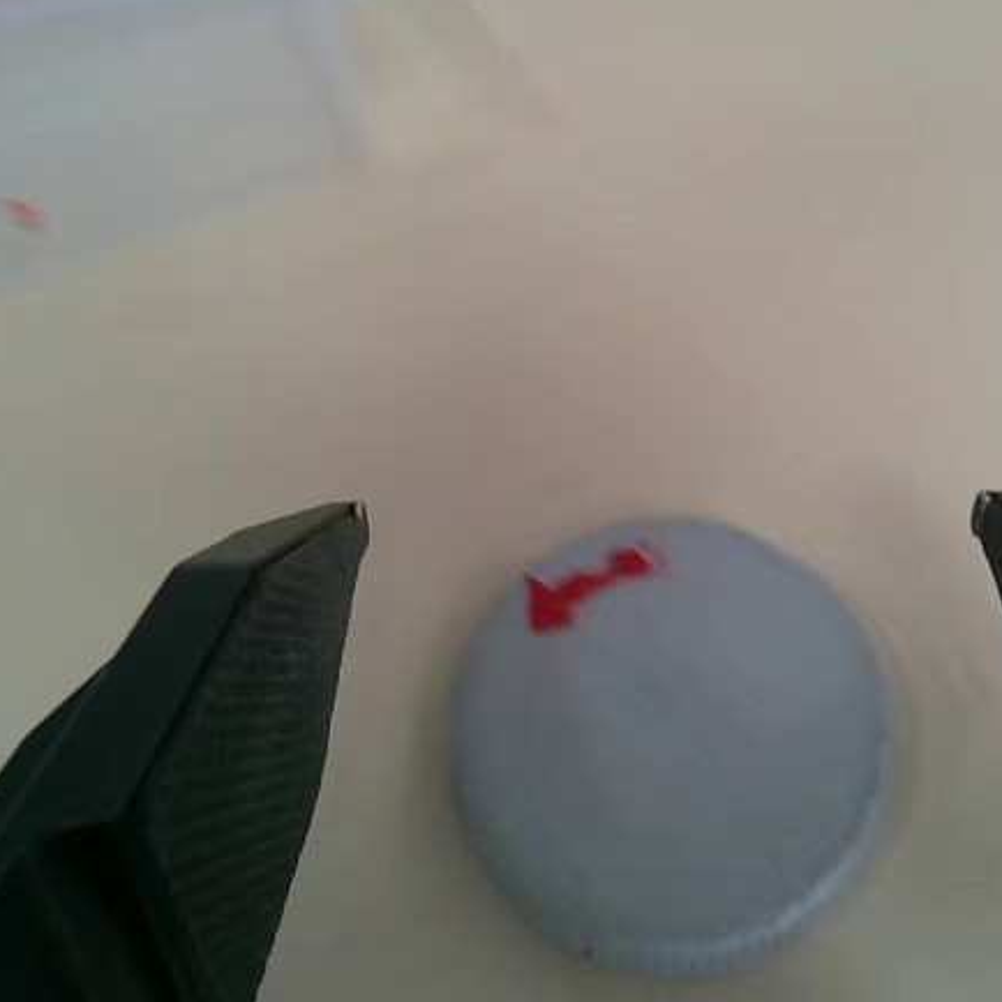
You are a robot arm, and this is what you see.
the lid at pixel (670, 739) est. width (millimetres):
49
